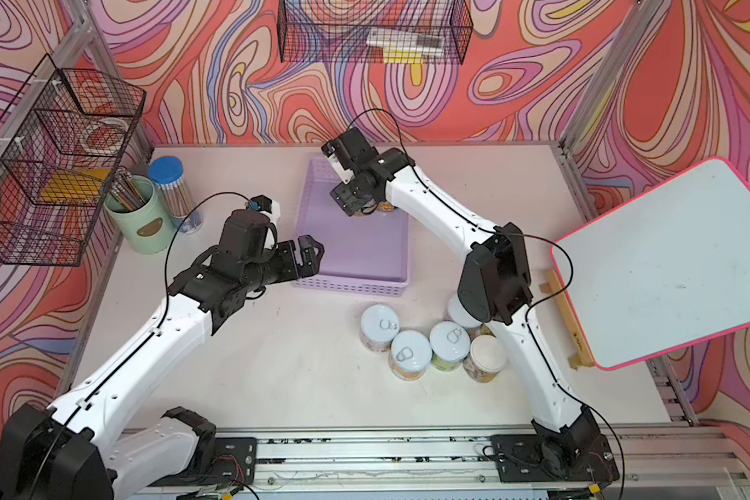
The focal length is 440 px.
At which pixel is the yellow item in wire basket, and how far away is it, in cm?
(63, 186), 72.8 cm
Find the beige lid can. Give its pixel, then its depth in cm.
(488, 355), 79.8 cm
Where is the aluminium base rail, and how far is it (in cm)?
(381, 480), 74.4 cm
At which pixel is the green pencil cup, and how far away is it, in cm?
(132, 203), 93.4 cm
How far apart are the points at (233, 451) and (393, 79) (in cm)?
86.5
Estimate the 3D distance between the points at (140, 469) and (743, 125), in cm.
102.2
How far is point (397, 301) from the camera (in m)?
0.936
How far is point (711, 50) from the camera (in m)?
0.789
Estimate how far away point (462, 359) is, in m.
0.822
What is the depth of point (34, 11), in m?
0.813
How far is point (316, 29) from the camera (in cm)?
101.1
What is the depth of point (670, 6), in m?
0.892
